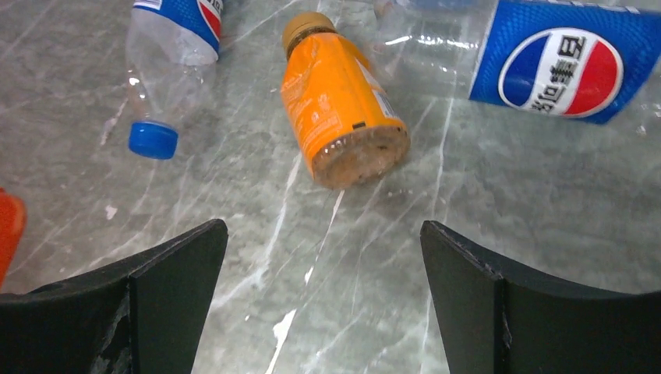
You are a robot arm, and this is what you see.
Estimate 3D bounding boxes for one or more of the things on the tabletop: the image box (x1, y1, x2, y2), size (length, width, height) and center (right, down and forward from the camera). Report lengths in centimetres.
- orange bottle: [281, 12, 410, 189]; [11.6, 5.7, 6.2]; [-0.1, -5.9, 21.7] cm

